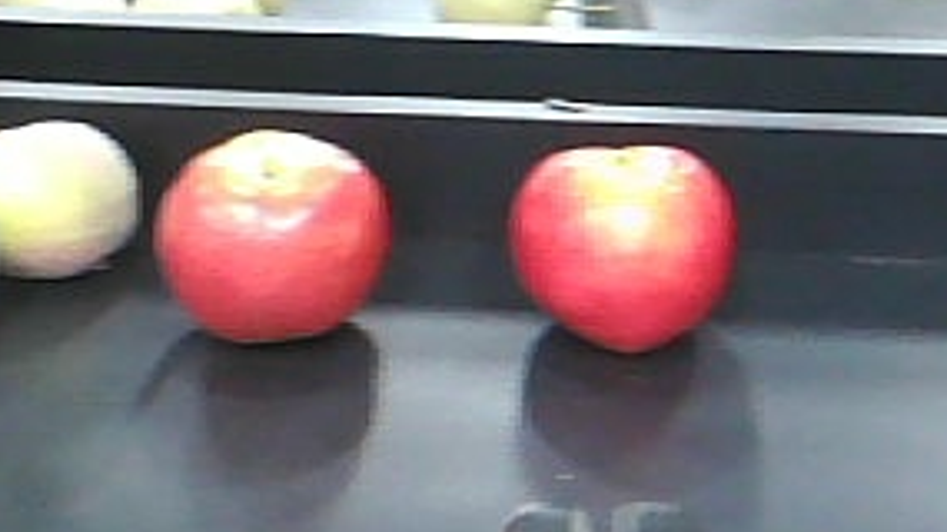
**For someone behind the camera facing the same way, is the dark apple on their left-hand side?
[A] no [B] yes**
A

**If you cut the photo in half but wanted to keep the dark apple, which half would you keep, left or right?
[A] left [B] right**
B

